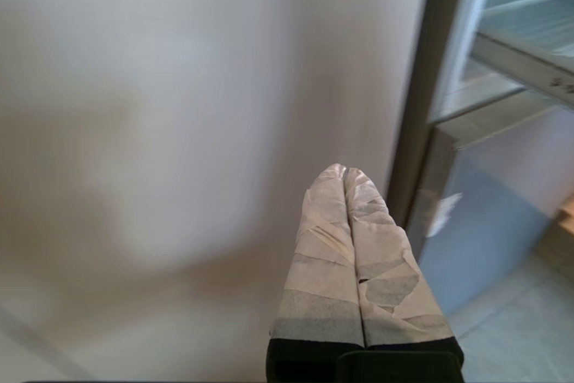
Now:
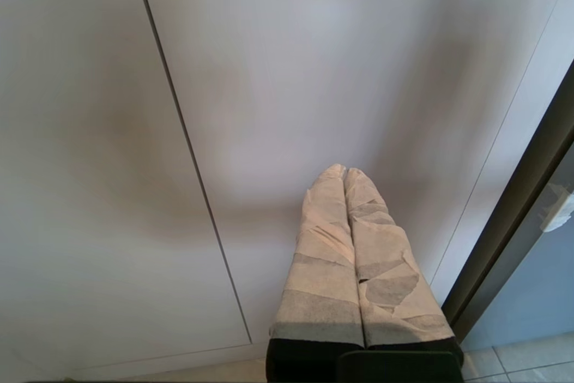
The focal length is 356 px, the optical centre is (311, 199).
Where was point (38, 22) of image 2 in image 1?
out of view
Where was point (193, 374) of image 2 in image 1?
out of view
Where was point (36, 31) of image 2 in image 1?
out of view
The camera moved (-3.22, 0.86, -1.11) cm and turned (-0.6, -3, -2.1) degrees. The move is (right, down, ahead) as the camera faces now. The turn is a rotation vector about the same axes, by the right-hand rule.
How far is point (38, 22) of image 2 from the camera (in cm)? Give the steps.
Same point in image 1: out of view, so can't triangulate
Estimated depth ≈ 33.2 cm
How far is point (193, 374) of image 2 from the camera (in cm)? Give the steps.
Same point in image 1: out of view, so can't triangulate
Estimated depth ≈ 96.4 cm
